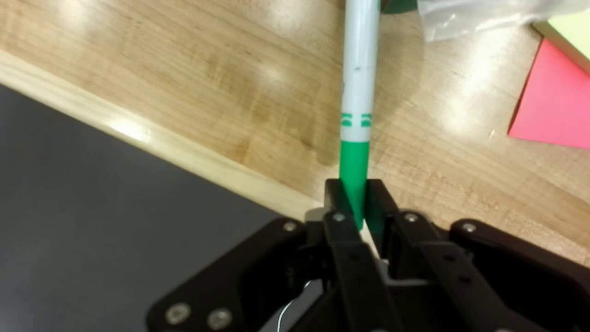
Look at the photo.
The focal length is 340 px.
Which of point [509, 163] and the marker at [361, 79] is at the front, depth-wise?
The marker at [361, 79].
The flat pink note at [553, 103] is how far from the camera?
~0.196 m.
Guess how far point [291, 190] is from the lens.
~0.221 m.
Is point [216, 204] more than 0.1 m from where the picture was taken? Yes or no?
Yes.
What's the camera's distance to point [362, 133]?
~0.155 m.
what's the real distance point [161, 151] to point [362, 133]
~0.131 m.
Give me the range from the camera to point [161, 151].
~0.215 m.
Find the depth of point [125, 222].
~0.237 m.
